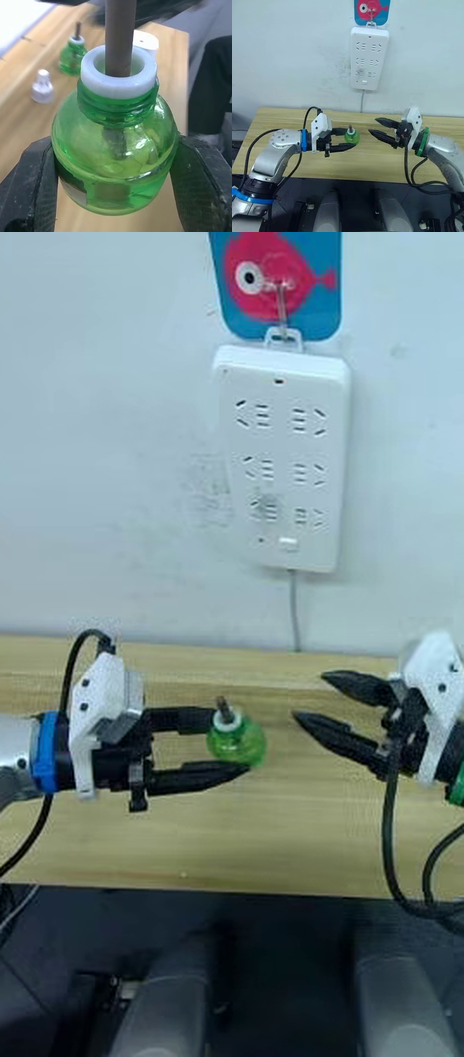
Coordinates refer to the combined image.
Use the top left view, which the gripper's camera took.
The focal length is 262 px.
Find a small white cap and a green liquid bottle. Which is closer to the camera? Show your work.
Small white cap: pixel (41, 86), depth ≈ 32.9 cm
Green liquid bottle: pixel (113, 155), depth ≈ 7.5 cm
Compare the depths: 7.5 < 32.9
Closer: green liquid bottle
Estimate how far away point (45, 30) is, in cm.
47.3
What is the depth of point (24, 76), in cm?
37.1
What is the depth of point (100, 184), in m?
0.078
